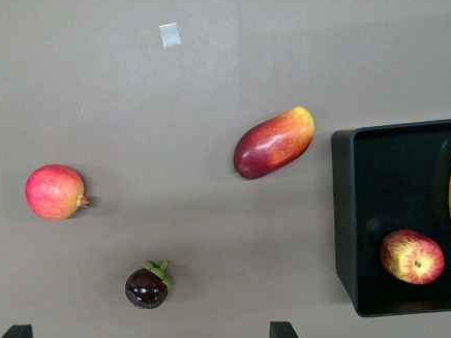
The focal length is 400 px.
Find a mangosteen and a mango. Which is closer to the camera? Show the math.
Mangosteen: at (147, 286), depth ≈ 56.2 cm
Mango: at (272, 141), depth ≈ 50.8 cm
Compare the depths: 50.8 < 56.2
Closer to the camera: mango
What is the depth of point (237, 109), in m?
0.56
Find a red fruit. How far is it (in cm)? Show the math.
Pixel: (54, 191)
Edge pixels: (26, 201), (84, 183)
Apparent size = √((84 - 26)² + (201 - 183)²) = 61 px
Physical size ≈ 8.0 cm
Distance = focal length × physical size / apparent size = 400 × 8.0 / 61 = 52.5 cm
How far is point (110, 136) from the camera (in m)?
0.57
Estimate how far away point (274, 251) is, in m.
0.59
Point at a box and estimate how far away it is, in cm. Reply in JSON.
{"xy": [343, 218], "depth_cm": 52.6}
